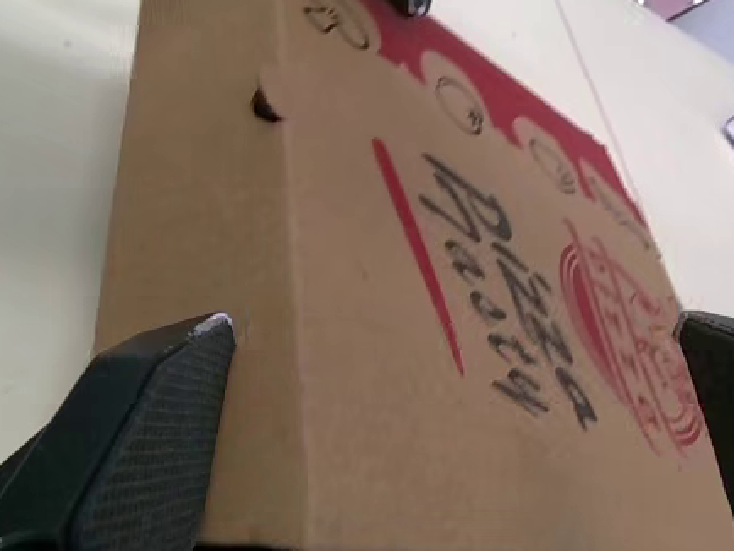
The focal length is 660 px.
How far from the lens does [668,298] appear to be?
0.806ft

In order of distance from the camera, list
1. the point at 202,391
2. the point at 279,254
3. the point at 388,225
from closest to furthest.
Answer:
1. the point at 202,391
2. the point at 279,254
3. the point at 388,225

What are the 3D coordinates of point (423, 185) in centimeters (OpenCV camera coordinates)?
(1.4, -2.2, 16.1)

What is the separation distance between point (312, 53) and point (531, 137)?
0.11 metres

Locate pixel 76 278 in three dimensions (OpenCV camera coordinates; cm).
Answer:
(-7.4, 0.1, 17.4)

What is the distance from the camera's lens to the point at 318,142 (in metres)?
0.13

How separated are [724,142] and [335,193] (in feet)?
1.64

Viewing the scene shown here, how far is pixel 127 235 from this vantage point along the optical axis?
0.428ft

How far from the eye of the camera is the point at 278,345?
0.10m

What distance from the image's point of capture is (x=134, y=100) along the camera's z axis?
0.15 meters

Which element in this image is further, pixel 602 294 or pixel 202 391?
pixel 602 294

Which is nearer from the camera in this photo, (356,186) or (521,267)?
(356,186)

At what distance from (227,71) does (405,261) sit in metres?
0.06

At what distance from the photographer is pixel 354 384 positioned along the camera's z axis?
0.335ft

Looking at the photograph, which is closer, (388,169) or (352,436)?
(352,436)

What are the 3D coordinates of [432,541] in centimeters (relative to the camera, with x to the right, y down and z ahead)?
(1.0, 4.0, 9.9)

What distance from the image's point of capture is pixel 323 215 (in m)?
0.12

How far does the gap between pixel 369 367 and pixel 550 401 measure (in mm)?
63

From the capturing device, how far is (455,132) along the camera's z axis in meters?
0.19

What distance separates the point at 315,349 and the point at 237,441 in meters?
0.02

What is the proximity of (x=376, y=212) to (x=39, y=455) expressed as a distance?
0.08 meters

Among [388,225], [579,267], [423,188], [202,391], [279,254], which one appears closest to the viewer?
[202,391]

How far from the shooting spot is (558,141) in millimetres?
249
